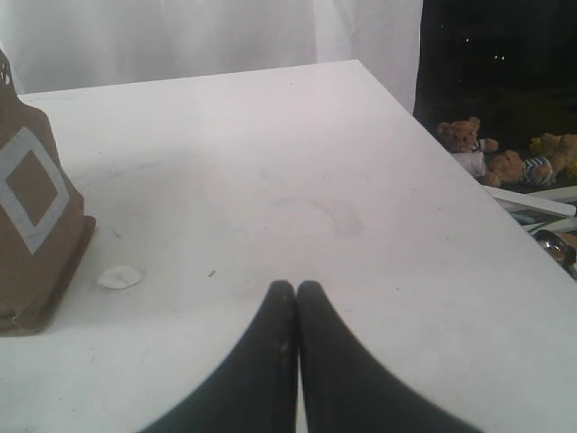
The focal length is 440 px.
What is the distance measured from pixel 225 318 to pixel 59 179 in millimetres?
170

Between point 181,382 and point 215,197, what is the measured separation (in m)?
0.19

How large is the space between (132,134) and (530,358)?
0.47 metres

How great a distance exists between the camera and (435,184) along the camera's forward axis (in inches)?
17.18

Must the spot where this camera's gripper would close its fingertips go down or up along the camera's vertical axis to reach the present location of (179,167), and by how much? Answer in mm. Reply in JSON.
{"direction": "up", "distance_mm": 67}

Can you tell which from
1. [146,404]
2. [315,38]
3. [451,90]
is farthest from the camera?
[451,90]

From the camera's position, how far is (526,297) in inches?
12.59

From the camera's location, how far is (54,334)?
311 mm

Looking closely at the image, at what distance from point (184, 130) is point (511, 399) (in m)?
0.44

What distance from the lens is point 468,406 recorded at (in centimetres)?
25.8

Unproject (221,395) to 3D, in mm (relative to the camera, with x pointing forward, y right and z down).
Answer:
(69, -10, 30)

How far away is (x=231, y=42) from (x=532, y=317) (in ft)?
2.03

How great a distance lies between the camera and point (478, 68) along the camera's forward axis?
2136 mm

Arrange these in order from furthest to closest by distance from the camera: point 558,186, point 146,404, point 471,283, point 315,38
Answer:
point 558,186
point 315,38
point 471,283
point 146,404

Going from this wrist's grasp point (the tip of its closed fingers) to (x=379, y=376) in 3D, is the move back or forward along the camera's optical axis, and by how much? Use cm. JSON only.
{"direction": "back", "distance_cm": 4.7}

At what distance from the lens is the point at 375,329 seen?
30.3 centimetres

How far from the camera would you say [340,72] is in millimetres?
687

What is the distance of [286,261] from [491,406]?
17.0 centimetres

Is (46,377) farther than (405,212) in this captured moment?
No

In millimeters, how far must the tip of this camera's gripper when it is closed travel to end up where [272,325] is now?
29

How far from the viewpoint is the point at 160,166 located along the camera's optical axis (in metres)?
0.48

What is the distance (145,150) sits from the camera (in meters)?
0.52

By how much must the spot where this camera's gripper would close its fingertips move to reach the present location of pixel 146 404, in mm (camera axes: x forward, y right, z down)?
(147, -86, 89)

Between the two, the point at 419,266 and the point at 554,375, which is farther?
the point at 419,266

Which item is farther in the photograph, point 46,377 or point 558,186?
point 558,186

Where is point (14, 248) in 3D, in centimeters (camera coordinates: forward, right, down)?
(29.0, -17.6, 3.3)

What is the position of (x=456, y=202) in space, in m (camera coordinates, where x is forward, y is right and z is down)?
(0.412, 0.156, 0.004)
